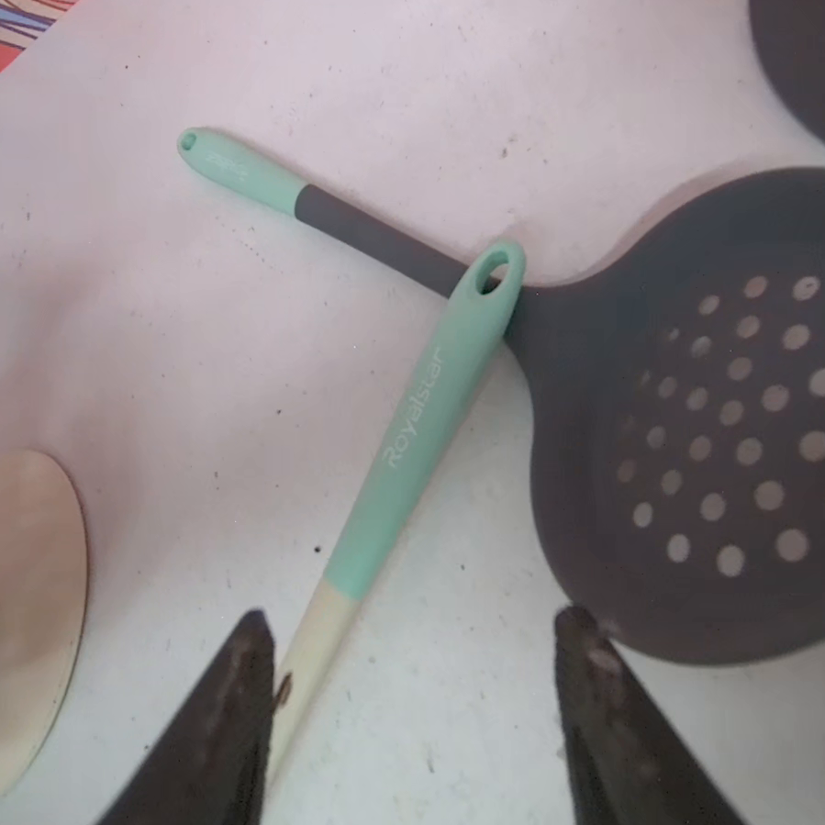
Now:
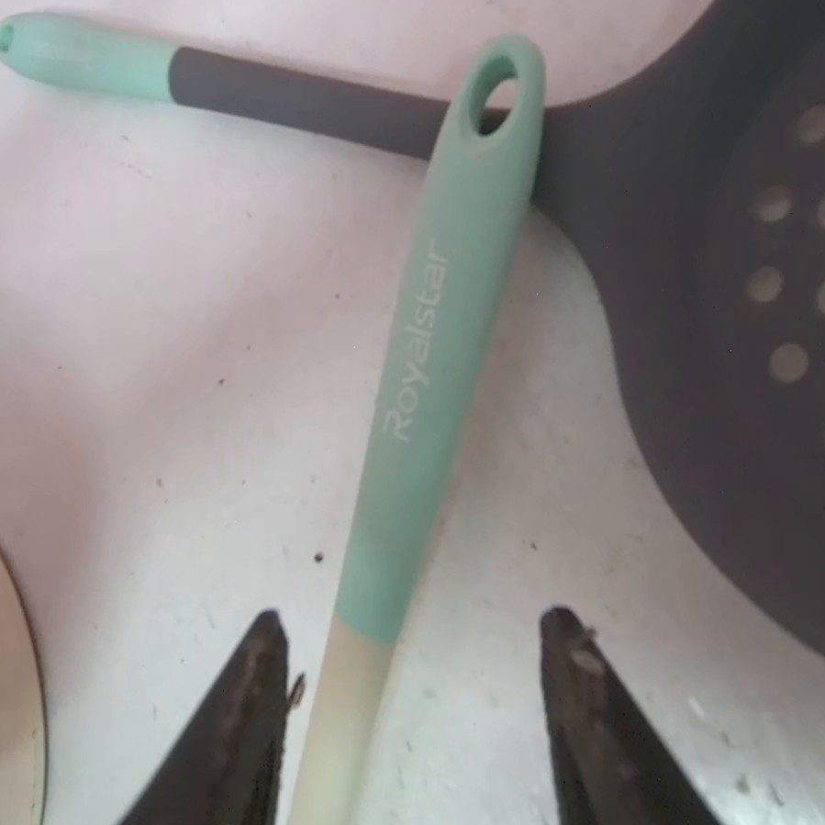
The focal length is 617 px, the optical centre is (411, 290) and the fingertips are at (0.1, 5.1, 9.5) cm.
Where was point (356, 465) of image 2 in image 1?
[357, 486]
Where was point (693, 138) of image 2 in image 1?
[607, 326]
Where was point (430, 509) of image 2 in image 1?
[400, 528]
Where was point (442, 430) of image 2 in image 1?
[417, 465]
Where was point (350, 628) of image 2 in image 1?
[334, 589]
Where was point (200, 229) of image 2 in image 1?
[289, 305]
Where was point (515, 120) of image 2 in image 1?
[502, 289]
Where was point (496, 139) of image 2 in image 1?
[488, 298]
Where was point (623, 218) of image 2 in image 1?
[558, 364]
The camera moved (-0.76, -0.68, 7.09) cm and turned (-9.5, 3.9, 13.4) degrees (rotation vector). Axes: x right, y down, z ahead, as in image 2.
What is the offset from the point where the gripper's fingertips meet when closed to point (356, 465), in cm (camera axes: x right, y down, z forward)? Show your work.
Match in image 1: (357, 486)
Lens distortion: small, but non-square pixels can throw off triangulation
Depth ≈ 15.4 cm
Right of the camera ≈ -1.4 cm
Down from the camera ≈ 4.1 cm
From the fingertips = (right, down, depth) - fingertips = (-1.4, 4.1, 15.4) - (0.1, 5.1, 9.5) = (-1.5, -1.0, 5.9) cm
Between the fingers? no
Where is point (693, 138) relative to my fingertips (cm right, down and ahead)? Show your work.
Match in image 1: (607, 326)
Lens distortion: small
Without the rotation = (607, 326) rotated by (9.5, -3.9, -13.4) degrees = (555, 183)
Shift in x = 555 - 693 = -138 px
Pixels from centre = 555 - 411 = 144 px
Depth = (focal length · move right - pixels from centre · move ahead) / shift = (617 · (-0.76) - 144 · 7.09) / (-138) = (-468.92 - 1020.96) / (-138) = -1489.88 / (-138) = 10.8 cm
Right of the camera ≈ 5.0 cm
Down from the camera ≈ -2.5 cm
From the fingertips = (right, down, depth) - fingertips = (5.0, -2.5, 10.8) - (0.1, 5.1, 9.5) = (4.9, -7.6, 1.3) cm
Between the fingers? no
